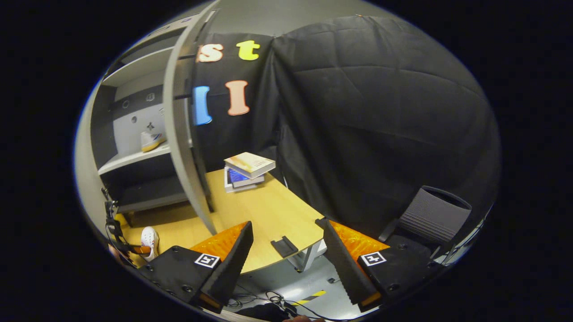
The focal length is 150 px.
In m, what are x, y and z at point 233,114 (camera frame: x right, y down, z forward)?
(-0.374, -0.393, 0.890)

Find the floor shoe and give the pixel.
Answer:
(149, 239)

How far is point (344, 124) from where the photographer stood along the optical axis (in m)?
0.65

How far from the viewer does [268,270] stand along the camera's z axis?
0.77 metres

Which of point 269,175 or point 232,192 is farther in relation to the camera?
point 269,175

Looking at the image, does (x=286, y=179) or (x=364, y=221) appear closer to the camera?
(x=364, y=221)

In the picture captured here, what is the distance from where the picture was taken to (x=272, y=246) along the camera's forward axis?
397 mm

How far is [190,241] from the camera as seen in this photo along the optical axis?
1.167 feet

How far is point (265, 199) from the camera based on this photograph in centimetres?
63.0

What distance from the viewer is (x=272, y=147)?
114.9 cm

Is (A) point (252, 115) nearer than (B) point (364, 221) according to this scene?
No

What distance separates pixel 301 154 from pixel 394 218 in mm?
790

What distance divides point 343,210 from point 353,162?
0.38 meters

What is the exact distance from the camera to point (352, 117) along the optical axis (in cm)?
60.0

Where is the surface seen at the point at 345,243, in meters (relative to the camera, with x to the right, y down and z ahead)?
(0.045, 0.068, 0.088)

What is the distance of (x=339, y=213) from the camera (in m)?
0.86

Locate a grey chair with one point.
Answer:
(432, 217)

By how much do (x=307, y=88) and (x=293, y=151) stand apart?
53.3cm

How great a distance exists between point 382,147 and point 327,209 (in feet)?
2.14
